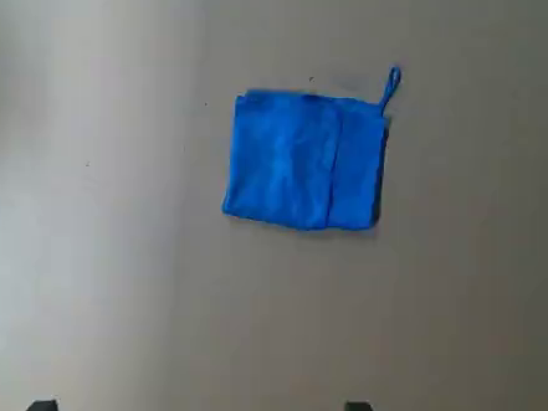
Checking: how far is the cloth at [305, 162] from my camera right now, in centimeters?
56.1 centimeters.
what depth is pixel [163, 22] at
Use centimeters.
54.3 centimeters.
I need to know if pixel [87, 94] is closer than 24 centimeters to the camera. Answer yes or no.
No.
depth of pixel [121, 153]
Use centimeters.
55.3 centimeters.
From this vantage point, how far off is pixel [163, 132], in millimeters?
554 millimeters.
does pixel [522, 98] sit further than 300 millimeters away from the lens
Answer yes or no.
Yes.
